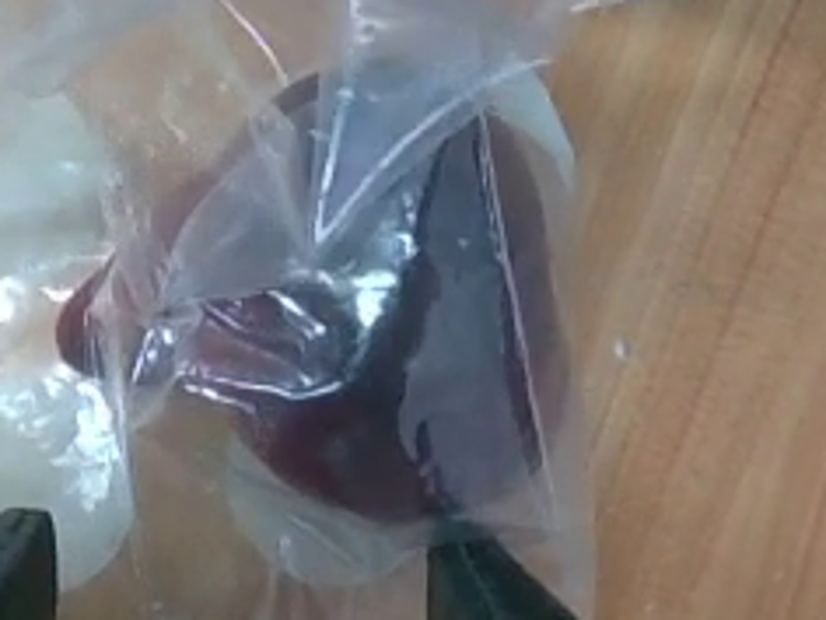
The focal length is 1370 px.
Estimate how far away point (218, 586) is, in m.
0.176
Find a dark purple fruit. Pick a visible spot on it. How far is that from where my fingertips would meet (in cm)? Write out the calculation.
Where the fingertips would meet: pixel (235, 552), depth: about 14.9 cm
Dark purple fruit: pixel (369, 327), depth: about 15.3 cm
Forward = object depth - fingertip depth = 15.3 - 14.9 = 0.4 cm
Right of the fingertips: about 1.5 cm
Down from the fingertips: about -2.5 cm
Total distance = sqrt(forward^2 + right^2 + down^2) = sqrt(0.4^2 + 1.5^2 + (-2.5)^2) = 2.9 cm
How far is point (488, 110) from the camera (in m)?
0.162
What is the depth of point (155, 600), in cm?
17.7
